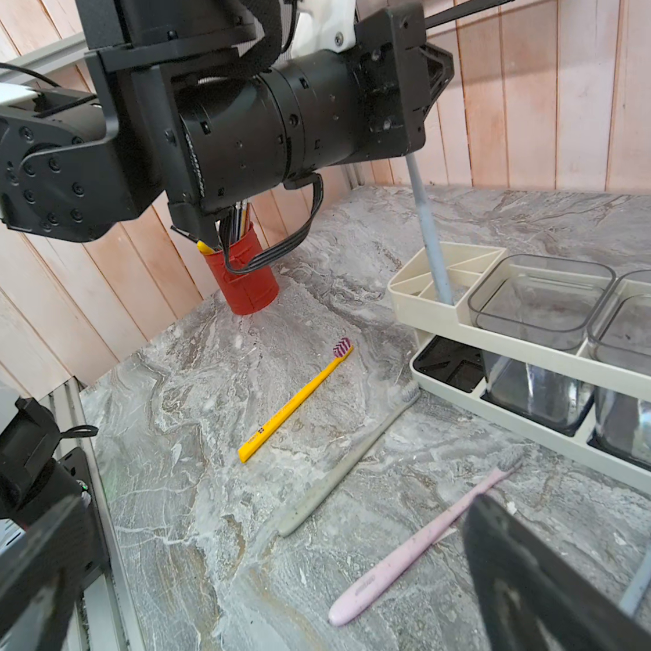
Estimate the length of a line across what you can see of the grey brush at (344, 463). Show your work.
Physical size ≈ 18.3 cm
Edge pixels: (279, 534), (418, 386)
Apparent size = √((418 - 279)² + (534 - 386)²) = 203 px
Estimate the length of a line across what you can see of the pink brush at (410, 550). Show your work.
Physical size ≈ 19.2 cm
Edge pixels: (330, 622), (523, 450)
Apparent size = √((523 - 330)² + (622 - 450)²) = 259 px
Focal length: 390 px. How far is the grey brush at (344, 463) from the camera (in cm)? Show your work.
Depth = focal length × physical size / apparent size = 390 × 18.3 / 203 = 35.2 cm
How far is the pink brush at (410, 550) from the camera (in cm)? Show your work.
Depth = focal length × physical size / apparent size = 390 × 19.2 / 259 = 28.9 cm
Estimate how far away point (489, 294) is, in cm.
31.0
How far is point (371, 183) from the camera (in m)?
0.921
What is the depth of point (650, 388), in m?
0.223
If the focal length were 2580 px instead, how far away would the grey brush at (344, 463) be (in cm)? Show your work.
Depth = focal length × physical size / apparent size = 2580 × 18.3 / 203 = 232.6 cm
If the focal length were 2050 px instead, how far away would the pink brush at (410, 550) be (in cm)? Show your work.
Depth = focal length × physical size / apparent size = 2050 × 19.2 / 259 = 152.0 cm
